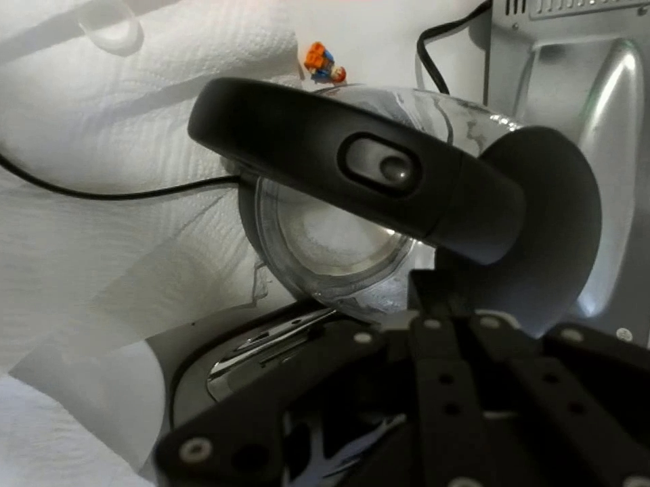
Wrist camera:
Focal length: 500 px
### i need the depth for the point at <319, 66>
36.1 centimetres

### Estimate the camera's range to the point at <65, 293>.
30.8 centimetres

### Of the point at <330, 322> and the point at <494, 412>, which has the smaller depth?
the point at <494, 412>

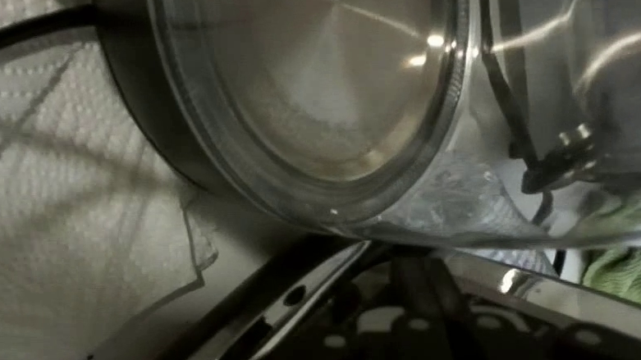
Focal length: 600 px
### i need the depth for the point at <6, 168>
17.2 centimetres

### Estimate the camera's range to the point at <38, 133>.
17.8 centimetres

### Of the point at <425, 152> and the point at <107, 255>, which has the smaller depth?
the point at <107, 255>

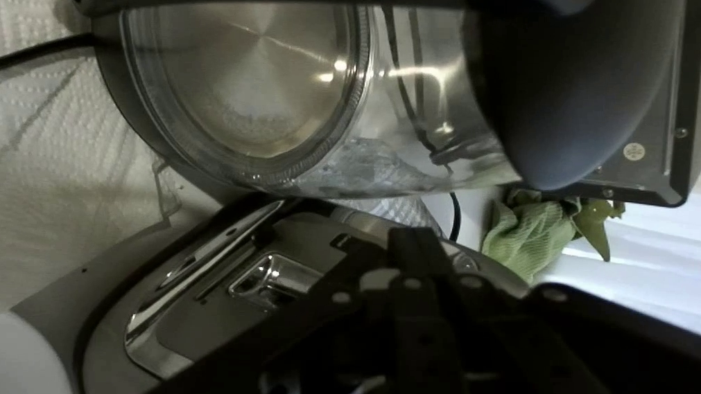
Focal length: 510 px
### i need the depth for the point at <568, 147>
15.3 centimetres

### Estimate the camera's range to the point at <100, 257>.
24.9 centimetres

